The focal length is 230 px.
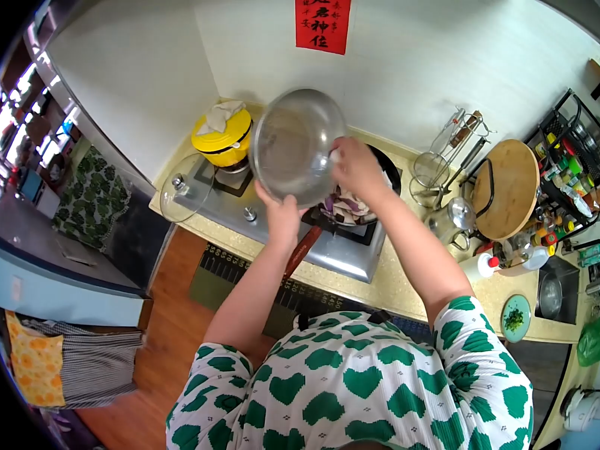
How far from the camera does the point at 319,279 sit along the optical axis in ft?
2.262

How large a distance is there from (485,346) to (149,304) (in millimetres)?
1874

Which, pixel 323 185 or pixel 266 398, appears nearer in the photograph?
pixel 266 398

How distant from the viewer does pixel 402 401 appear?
174 mm

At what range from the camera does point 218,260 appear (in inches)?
61.79

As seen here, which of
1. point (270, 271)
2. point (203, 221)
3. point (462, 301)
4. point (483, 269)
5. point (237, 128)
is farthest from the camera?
point (203, 221)

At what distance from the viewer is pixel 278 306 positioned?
1498 mm

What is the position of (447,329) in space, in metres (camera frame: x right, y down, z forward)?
(0.210, 0.157, 0.263)

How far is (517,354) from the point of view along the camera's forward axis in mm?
1018

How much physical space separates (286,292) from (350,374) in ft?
4.257

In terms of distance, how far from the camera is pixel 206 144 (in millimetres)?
643

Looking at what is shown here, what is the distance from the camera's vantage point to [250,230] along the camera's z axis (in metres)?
0.770

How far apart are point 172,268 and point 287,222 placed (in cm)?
155.2

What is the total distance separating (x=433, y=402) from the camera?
158 millimetres

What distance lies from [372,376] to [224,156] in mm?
681

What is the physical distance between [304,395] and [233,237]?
607 millimetres

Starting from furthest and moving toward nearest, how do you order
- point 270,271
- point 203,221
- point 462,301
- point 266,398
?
point 203,221, point 270,271, point 462,301, point 266,398

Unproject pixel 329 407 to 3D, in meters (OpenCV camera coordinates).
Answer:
(0.023, 0.196, 0.190)

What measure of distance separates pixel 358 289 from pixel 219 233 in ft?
1.610

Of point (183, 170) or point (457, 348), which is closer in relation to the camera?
point (457, 348)

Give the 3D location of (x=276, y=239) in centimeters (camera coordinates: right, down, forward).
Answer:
(-4.0, 2.6, 40.0)

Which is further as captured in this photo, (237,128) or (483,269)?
(237,128)

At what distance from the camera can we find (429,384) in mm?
188
